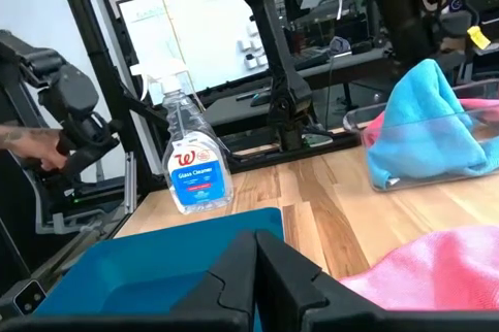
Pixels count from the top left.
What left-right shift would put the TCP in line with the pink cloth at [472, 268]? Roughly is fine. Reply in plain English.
About 0.20 m right.

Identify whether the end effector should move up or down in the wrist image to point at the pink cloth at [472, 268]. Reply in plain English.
Direction: down.

